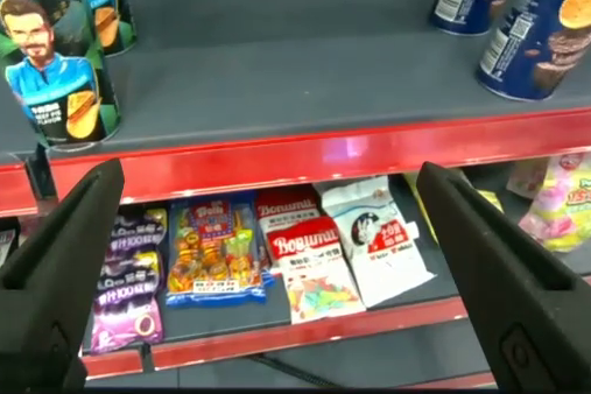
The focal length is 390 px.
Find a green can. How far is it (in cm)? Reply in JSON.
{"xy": [26, 8], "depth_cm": 21.5}
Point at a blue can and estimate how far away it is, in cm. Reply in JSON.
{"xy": [546, 33], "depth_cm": 29.2}
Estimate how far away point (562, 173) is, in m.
0.625
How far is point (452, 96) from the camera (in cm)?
33.4
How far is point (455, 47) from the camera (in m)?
0.391
